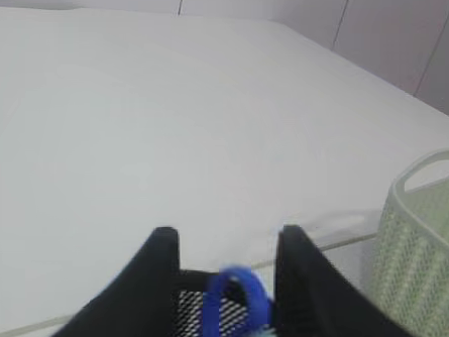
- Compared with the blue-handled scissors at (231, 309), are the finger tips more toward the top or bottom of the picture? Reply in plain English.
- The finger tips are closer to the top edge than the blue-handled scissors at (231, 309).
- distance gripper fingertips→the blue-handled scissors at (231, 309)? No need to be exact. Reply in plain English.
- The blue-handled scissors at (231, 309) sits 7 centimeters from the gripper's fingertips.
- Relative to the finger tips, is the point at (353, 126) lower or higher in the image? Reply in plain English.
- The point at (353, 126) is higher in the image.
